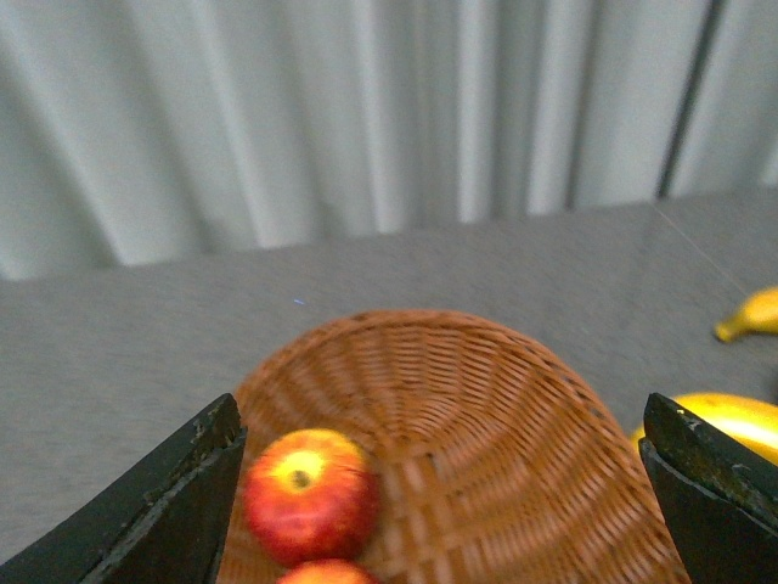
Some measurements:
Measured only along the gripper's pointing direction, how far away from the fingertips is the apple basket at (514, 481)?
About 13.0 cm.

Measured only along the gripper's pointing direction, how far away from the fingertips is the banana at (749, 420)?
About 14.7 cm.

From the wrist camera's point of view, how high or low is the banana at (749, 420) relative to the gripper's aim?
14.8 cm down.

Horizontal alignment with the apple basket requires moving which way, left or right?
Right.

Side offset from my fingertips to the banana at (749, 420)?
21.9 cm to the right.

vertical offset of the apple basket from the tool axis in the gripper frame?
18.3 cm down.

